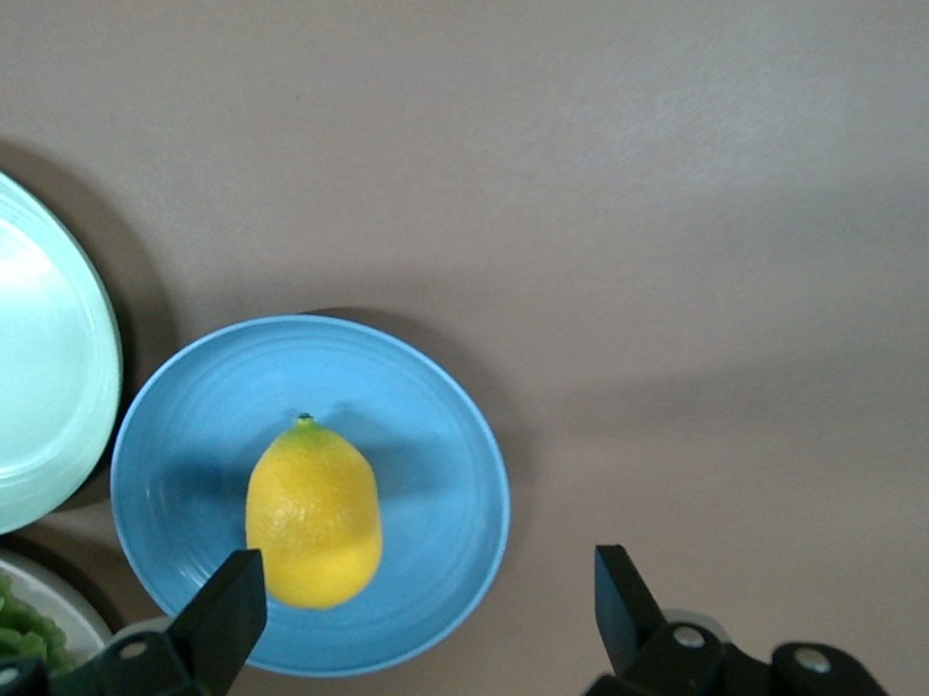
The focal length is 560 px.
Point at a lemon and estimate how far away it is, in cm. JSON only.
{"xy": [311, 500], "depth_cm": 24.0}
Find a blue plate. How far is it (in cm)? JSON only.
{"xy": [198, 427], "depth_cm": 27.9}
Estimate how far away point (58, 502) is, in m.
0.270
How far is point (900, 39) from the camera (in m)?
0.252
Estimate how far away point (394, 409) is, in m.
0.278
